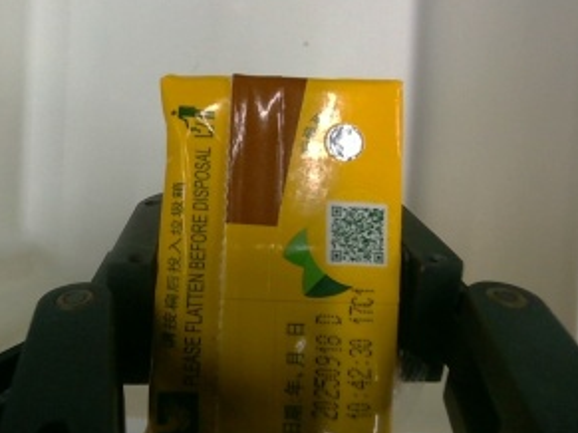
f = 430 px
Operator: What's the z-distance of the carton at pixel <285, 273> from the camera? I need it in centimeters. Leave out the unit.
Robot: 7.3
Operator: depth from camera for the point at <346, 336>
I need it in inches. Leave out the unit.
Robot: 3.0
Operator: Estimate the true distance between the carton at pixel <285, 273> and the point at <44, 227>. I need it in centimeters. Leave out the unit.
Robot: 15.2
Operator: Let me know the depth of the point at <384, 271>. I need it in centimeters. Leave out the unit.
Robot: 7.6
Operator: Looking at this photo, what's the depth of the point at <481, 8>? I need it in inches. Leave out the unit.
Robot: 7.5
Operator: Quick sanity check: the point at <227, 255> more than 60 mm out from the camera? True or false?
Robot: true
